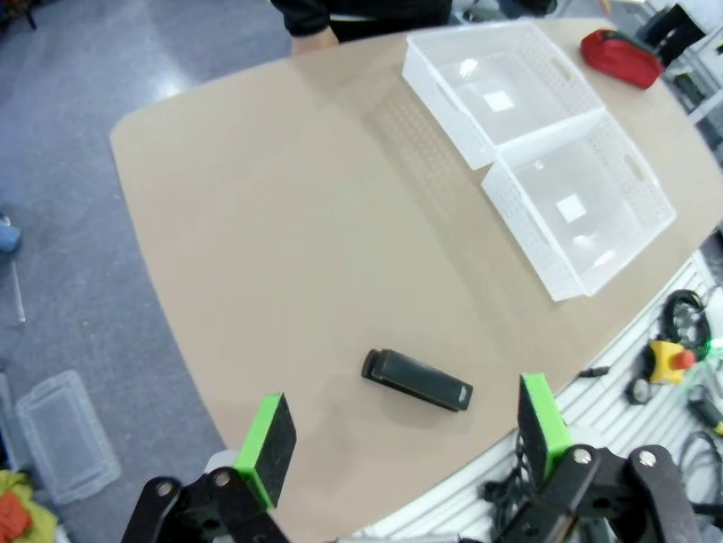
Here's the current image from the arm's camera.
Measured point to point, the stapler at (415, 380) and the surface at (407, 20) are 68.9 cm apart.
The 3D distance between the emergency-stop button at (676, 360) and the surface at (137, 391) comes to 149.1 cm.
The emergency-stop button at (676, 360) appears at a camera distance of 60.8 cm.
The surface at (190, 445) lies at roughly 119.0 cm from the camera.
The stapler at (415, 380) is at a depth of 41.0 cm.
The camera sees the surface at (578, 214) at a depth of 57.7 cm.
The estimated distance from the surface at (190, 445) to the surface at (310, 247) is 105.0 cm.
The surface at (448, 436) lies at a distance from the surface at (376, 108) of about 44.4 cm.
